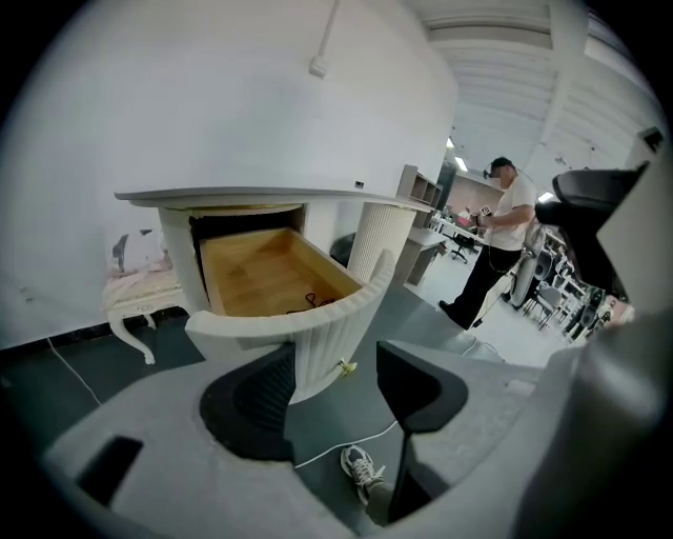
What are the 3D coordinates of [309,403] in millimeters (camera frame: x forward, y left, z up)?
(529, 109, -559)

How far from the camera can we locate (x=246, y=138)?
0.513 m

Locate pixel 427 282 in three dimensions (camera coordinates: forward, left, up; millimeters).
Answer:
(2259, -1412, -234)

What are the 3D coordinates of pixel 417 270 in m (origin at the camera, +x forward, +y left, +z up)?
(2.025, -1.113, -0.034)

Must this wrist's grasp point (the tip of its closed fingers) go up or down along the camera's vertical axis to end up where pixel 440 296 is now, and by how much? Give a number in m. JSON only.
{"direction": "down", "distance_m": 0.362}

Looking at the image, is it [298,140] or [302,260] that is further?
[298,140]

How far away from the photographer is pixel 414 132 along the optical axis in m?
1.103

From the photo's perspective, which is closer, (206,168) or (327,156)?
(206,168)

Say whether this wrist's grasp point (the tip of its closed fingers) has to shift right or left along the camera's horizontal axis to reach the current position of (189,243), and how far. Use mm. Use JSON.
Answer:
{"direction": "left", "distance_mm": 285}

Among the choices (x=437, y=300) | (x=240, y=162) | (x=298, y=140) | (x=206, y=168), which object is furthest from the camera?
(x=437, y=300)

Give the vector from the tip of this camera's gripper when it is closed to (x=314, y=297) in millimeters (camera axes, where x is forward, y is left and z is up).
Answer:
(249, 57, -15)

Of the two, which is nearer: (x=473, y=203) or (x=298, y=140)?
(x=298, y=140)

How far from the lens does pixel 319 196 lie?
253 millimetres

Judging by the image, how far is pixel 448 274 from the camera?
2.741 metres

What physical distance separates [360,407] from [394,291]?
1008 millimetres

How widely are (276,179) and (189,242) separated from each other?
59.8 centimetres

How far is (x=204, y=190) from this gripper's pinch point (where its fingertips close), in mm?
208

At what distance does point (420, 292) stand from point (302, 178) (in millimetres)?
1970

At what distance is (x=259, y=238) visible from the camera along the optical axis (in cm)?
36.5

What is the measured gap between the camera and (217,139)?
44.2cm

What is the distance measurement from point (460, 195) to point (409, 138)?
5.023 meters

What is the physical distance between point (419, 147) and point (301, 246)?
5.555 feet

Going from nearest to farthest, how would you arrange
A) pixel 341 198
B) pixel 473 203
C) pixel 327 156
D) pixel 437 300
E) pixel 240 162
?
pixel 341 198, pixel 240 162, pixel 327 156, pixel 437 300, pixel 473 203

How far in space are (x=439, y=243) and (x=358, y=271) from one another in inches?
49.05

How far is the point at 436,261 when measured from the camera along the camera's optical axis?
10.236ft

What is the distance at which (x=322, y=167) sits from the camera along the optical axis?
0.821 metres

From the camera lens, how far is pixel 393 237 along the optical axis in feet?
2.658
